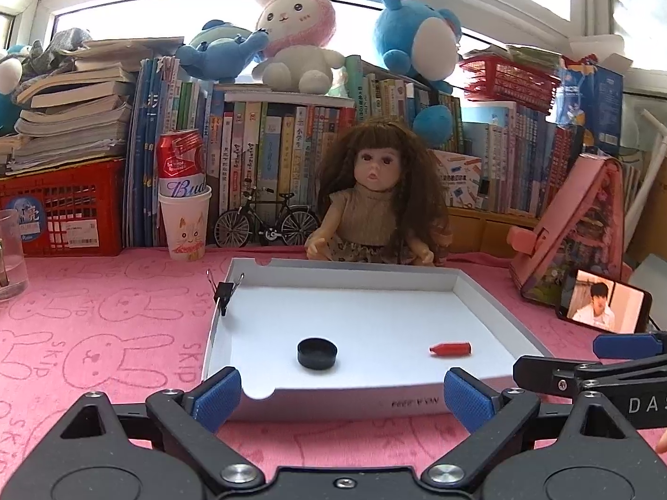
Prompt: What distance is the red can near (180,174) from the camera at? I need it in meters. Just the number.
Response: 0.410

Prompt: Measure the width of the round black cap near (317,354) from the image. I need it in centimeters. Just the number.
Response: 3.3

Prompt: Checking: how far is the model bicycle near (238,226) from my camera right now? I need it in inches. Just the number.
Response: 21.0

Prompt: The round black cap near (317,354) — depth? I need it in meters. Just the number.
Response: 0.295

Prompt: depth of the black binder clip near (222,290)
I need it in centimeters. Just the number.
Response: 32.8

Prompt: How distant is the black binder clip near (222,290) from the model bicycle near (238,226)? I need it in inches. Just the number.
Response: 9.2

